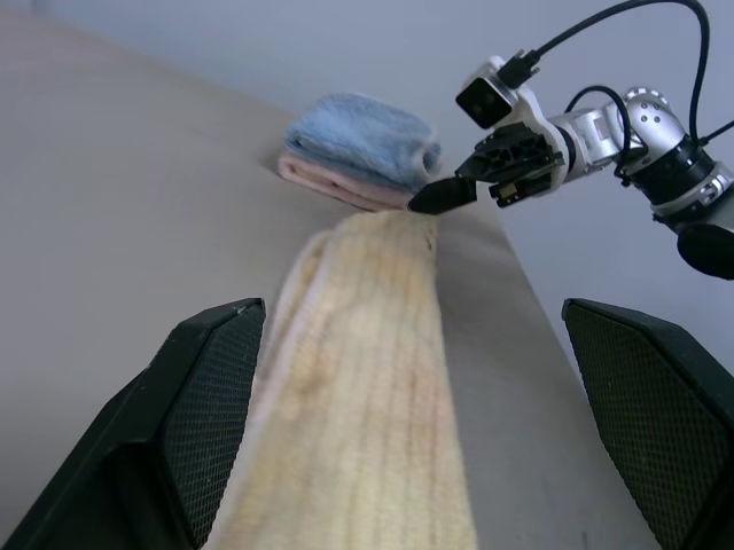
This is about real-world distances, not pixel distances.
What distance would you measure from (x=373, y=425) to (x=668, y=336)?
6.67 inches

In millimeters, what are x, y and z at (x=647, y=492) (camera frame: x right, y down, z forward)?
(46, 35, 73)

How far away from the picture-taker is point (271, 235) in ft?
1.16

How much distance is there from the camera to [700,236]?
0.36 m

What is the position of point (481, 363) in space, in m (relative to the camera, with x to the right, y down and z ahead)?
(0.078, 0.061, 0.315)

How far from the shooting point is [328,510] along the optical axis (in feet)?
0.60

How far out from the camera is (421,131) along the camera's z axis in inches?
17.43

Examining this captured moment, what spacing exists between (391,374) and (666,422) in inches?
7.62

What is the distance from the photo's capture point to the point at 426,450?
221 millimetres

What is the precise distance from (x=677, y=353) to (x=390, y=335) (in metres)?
0.22

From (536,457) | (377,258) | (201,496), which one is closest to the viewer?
(201,496)

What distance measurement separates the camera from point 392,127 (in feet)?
1.45

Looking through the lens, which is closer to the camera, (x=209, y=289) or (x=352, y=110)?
(x=209, y=289)

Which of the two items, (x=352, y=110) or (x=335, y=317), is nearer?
(x=335, y=317)

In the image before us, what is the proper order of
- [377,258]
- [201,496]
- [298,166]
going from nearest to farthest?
[201,496] → [377,258] → [298,166]

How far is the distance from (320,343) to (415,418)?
6.8cm

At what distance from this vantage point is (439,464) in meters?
0.22

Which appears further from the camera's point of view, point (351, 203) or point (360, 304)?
point (351, 203)

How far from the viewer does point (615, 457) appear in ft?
0.27

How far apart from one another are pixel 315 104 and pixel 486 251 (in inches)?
9.31

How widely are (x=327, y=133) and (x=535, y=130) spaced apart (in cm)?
18.7

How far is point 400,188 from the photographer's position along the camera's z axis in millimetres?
443

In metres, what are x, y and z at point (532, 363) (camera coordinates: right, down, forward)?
(0.123, 0.066, 0.340)
